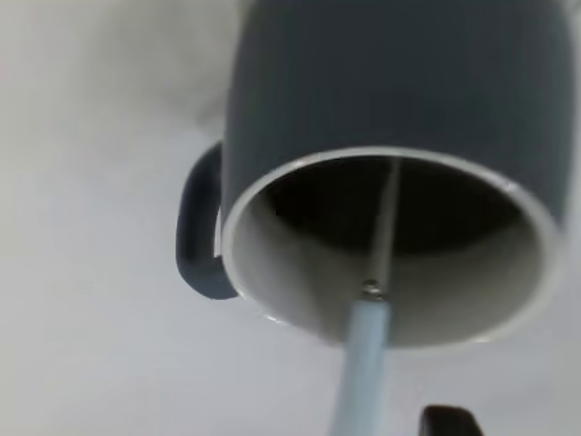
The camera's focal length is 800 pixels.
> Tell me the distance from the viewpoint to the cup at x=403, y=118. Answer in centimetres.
17.7 centimetres.
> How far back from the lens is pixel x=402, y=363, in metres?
0.409 metres.
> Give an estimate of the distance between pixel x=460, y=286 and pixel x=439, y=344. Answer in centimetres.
1.8 centimetres.
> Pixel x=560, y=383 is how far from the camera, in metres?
0.400 metres.
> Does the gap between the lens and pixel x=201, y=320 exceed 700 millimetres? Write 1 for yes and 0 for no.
0
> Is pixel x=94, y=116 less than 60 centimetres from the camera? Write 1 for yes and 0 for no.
1
